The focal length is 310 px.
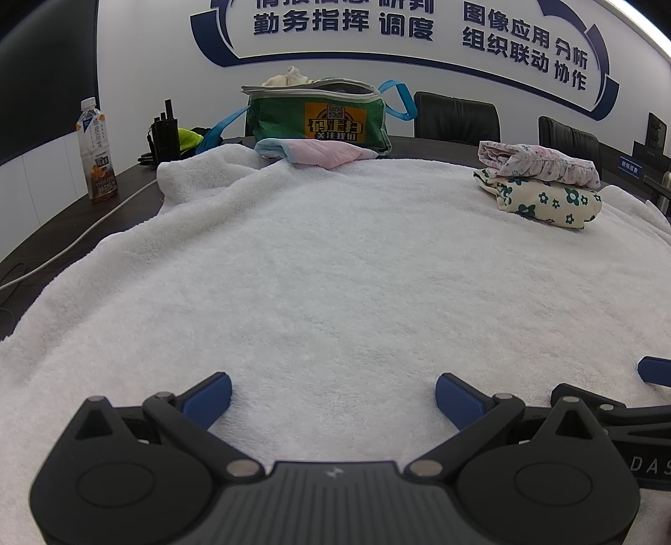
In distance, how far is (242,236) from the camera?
0.891ft

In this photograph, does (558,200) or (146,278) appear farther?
(558,200)

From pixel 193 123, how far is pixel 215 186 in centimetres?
261.2

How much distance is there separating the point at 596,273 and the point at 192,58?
2.980m

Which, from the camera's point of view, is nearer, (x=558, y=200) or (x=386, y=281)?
(x=386, y=281)

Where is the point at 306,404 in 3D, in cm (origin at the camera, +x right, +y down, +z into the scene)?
(-1.3, 4.6, 13.7)

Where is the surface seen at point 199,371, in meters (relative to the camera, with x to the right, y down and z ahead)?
(-0.070, 0.035, 0.147)

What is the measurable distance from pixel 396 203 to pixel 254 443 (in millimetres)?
301

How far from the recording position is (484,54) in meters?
1.621

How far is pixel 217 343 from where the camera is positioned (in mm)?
167

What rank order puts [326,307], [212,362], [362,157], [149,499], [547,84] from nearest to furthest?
1. [149,499]
2. [212,362]
3. [326,307]
4. [362,157]
5. [547,84]

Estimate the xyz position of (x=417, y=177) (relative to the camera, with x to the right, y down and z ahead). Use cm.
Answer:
(12.0, -18.5, 42.5)

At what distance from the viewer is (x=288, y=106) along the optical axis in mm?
542

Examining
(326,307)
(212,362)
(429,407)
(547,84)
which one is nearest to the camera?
(429,407)

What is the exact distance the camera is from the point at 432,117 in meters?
1.311

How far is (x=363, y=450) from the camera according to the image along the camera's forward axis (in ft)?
0.382

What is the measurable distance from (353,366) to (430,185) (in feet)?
1.090

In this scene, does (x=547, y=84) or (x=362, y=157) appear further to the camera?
(x=547, y=84)

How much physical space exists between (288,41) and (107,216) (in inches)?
93.63

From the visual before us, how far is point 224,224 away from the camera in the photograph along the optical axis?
0.293m

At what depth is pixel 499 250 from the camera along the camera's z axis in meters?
0.264

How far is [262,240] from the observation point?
0.265 meters

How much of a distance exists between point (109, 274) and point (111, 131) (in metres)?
2.255
